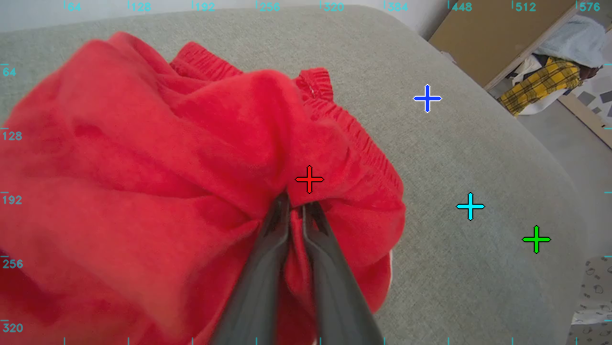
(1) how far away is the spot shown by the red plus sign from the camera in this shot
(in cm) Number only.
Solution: 9.9
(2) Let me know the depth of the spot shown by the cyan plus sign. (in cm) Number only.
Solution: 19.8
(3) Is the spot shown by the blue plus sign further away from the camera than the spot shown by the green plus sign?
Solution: yes
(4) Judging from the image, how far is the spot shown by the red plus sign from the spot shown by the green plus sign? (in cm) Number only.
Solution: 24.7
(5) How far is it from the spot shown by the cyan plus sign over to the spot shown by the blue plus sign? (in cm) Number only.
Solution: 13.6
